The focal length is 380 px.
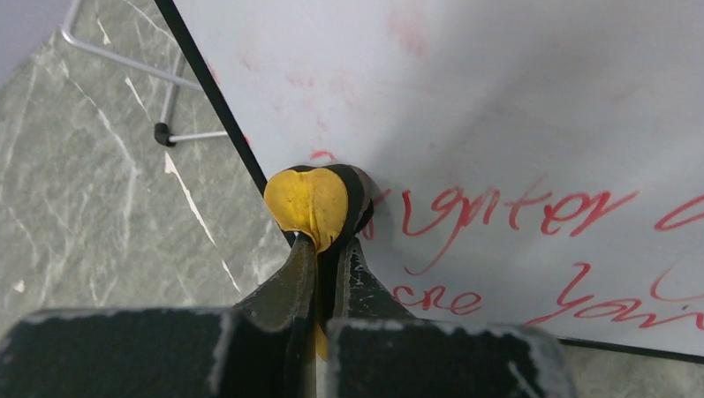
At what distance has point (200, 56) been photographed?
0.12 metres

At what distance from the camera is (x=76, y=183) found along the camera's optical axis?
1.127ft

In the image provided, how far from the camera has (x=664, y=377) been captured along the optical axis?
16.3cm

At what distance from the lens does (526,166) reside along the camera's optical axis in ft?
0.39

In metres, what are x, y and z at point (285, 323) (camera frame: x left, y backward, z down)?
(0.012, -0.068, 0.022)

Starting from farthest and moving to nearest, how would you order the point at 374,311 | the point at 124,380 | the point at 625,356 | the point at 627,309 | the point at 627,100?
the point at 625,356
the point at 627,309
the point at 627,100
the point at 374,311
the point at 124,380

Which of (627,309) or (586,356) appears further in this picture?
(586,356)

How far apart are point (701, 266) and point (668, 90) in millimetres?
70

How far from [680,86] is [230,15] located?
0.392ft

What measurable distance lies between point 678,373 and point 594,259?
0.258ft

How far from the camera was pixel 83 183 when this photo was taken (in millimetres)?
340

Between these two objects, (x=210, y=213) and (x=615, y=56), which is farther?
(x=210, y=213)

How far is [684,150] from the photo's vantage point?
0.335ft

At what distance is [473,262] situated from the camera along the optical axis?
0.505 feet

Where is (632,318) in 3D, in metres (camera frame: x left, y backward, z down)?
(-0.113, -0.152, 0.048)

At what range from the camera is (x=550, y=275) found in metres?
0.15

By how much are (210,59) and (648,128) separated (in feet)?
0.42

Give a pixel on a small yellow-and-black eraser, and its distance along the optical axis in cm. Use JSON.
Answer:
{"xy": [314, 201], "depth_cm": 12.6}
